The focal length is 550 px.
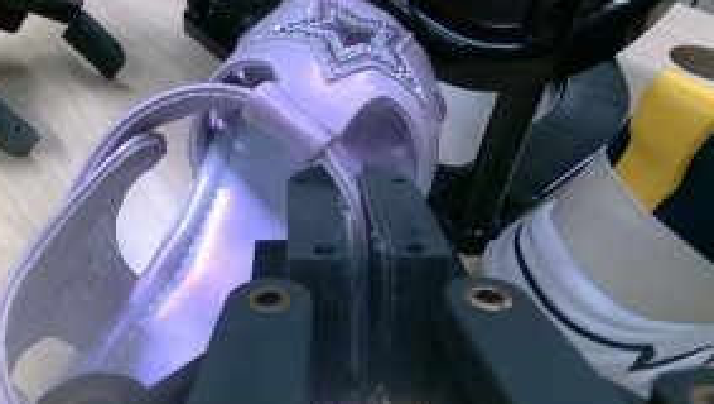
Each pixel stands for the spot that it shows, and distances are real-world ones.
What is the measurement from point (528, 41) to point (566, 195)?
0.201ft

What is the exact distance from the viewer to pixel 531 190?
0.28 meters

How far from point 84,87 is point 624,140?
294 millimetres

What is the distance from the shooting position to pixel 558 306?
0.21 m

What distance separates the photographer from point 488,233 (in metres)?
0.25

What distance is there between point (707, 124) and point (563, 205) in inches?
2.48

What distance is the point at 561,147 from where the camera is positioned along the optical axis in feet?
1.00

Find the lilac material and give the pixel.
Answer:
(182, 243)

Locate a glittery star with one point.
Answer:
(339, 39)

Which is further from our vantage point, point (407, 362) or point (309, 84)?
point (309, 84)

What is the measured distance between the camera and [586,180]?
0.20 meters

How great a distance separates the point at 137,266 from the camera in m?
0.23

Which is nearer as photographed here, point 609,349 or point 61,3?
point 609,349

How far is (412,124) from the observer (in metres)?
0.13

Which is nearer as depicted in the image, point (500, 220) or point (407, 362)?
point (407, 362)

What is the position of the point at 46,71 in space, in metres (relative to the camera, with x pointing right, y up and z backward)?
(-0.200, 0.084, -0.330)

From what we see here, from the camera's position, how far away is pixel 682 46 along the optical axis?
1.401 feet

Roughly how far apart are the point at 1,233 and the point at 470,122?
25.7cm

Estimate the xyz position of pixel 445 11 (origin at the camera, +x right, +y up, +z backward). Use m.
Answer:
(0.033, 0.072, -0.207)
